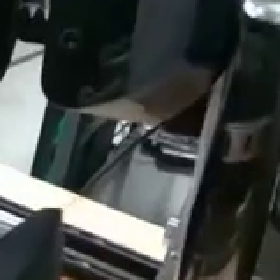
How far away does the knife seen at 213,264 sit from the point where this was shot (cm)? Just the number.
9.2
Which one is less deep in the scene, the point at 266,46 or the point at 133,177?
point at 266,46
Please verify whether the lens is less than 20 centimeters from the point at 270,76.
Yep.
